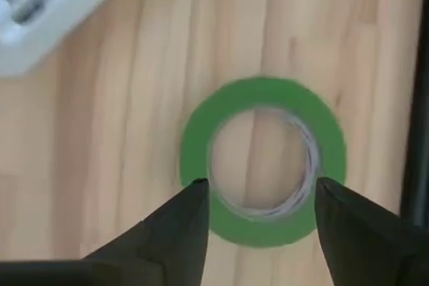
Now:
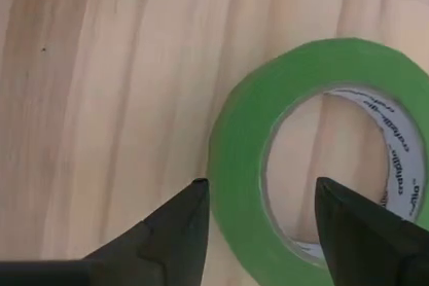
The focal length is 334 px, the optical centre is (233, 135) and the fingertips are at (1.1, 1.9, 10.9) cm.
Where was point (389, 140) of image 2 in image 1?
[304, 138]
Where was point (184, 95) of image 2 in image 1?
[162, 120]
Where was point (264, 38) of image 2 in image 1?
[211, 80]
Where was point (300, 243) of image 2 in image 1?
[243, 207]
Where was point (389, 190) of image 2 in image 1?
[306, 170]
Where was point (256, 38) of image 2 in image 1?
[205, 80]
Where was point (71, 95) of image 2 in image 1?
[94, 126]
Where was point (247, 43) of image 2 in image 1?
[199, 84]
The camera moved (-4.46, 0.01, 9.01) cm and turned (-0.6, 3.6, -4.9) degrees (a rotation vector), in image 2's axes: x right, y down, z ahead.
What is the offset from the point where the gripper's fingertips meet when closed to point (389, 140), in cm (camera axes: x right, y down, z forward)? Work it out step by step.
Same point in image 1: (304, 138)
Lens distortion: small
Corrected for the turn = (304, 138) rotated by (0.6, -3.6, 4.9) degrees = (282, 140)
Shift in x = 282 - 389 = -107 px
Pixels from centre = 282 - 233 = 49 px
Depth = (focal length * move right - pixels from centre * move ahead) / shift = (334 * (-4.46) - 49 * 9.01) / (-107) = (-1489.64 - 441.49) / (-107) = -1931.13 / (-107) = 18.0 cm
Right of the camera = (x - centre x) * depth / focal length = (389 - 233) * 18.0 / 334 = 8.4 cm
Down from the camera = (y - centre y) * depth / focal length = (140 - 135) * 18.0 / 334 = 0.3 cm
Offset = (right, down, depth) - fingertips = (8.4, 0.3, 18.0) - (1.1, 1.9, 10.9) = (7.3, -1.6, 7.1) cm
Between the fingers? no
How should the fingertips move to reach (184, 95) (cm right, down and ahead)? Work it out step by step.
Same point in image 1: (162, 120)
Lens distortion: small
Corrected for the turn = (162, 120) rotated by (0.6, -3.6, 4.9) degrees = (141, 109)
Shift in x = 141 - 184 = -43 px
Pixels from centre = 141 - 233 = -92 px
Depth = (focal length * move right - pixels from centre * move ahead) / shift = (334 * (-4.46) - (-92) * 9.01) / (-43) = (-1489.64 - (-828.92)) / (-43) = -660.72 / (-43) = 15.4 cm
Right of the camera = (x - centre x) * depth / focal length = (184 - 233) * 15.4 / 334 = -2.3 cm
Down from the camera = (y - centre y) * depth / focal length = (95 - 135) * 15.4 / 334 = -1.8 cm
Offset = (right, down, depth) - fingertips = (-2.3, -1.8, 15.4) - (1.1, 1.9, 10.9) = (-3.4, -3.7, 4.5) cm
Between the fingers? no
